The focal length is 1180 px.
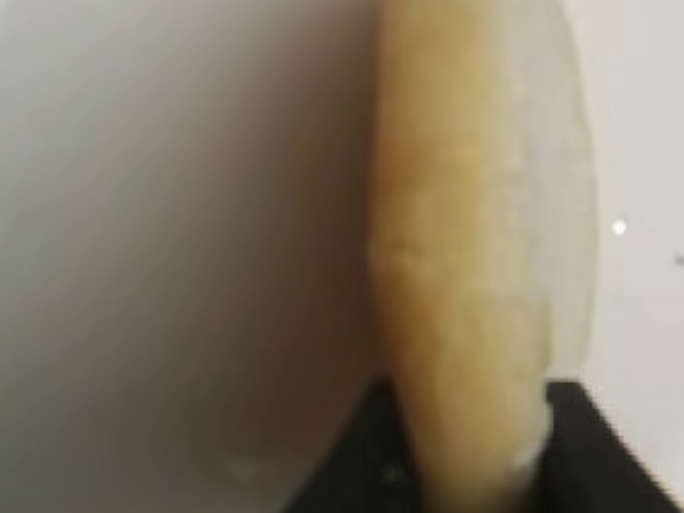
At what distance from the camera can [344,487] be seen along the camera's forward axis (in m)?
0.095

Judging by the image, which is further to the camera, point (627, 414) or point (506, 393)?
point (627, 414)

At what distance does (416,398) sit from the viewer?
10.0 centimetres

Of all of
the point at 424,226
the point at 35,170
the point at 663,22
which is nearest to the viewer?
the point at 424,226

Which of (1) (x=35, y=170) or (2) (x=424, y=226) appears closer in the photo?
(2) (x=424, y=226)

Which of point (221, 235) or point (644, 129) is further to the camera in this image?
point (644, 129)

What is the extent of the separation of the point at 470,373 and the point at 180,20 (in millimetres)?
68

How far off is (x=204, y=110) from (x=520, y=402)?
67mm

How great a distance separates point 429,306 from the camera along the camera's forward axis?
9.7cm

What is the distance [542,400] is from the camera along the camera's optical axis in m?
0.105

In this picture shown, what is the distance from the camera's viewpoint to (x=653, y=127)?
197 mm

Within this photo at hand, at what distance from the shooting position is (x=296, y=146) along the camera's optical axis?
158 mm

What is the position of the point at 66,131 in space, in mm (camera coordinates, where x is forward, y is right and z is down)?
(141, -32, -15)

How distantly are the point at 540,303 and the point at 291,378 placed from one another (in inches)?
2.81

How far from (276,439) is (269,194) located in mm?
35

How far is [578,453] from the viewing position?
3.86 inches

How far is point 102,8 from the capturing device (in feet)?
0.459

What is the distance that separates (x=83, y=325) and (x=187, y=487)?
0.028 meters

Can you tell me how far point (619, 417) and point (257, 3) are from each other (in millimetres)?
103

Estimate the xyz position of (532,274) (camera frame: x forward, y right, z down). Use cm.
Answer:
(9.9, 1.6, 0.2)

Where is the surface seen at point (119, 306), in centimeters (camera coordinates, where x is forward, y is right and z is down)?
(15.0, -2.7, 0.6)

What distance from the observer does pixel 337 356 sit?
170mm

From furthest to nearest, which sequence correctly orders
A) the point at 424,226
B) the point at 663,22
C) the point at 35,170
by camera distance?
1. the point at 663,22
2. the point at 35,170
3. the point at 424,226
